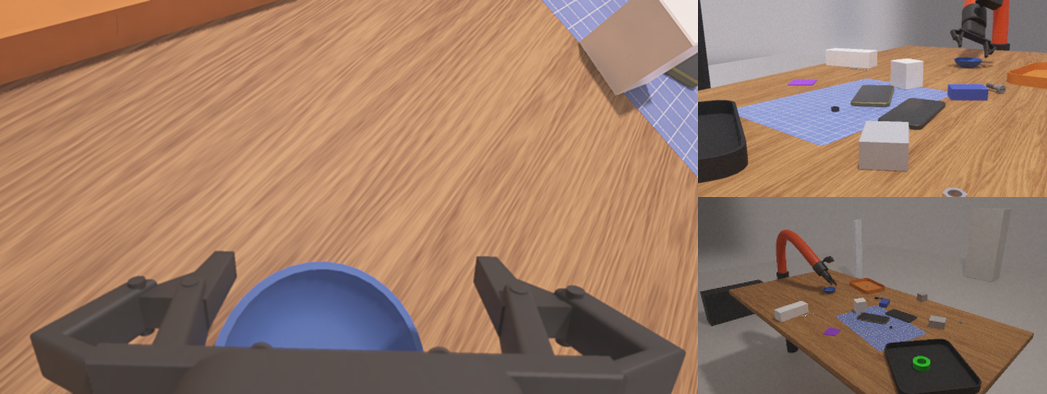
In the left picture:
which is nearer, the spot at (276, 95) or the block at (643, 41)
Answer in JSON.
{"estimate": "spot at (276, 95)"}

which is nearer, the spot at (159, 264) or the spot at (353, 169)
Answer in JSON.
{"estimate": "spot at (159, 264)"}

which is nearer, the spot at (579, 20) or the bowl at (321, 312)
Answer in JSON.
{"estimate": "bowl at (321, 312)"}

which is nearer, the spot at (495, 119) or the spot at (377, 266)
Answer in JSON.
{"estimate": "spot at (377, 266)"}

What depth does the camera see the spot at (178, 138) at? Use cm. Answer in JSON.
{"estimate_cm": 18.7}

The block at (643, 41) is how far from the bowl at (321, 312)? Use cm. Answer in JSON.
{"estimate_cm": 29.5}

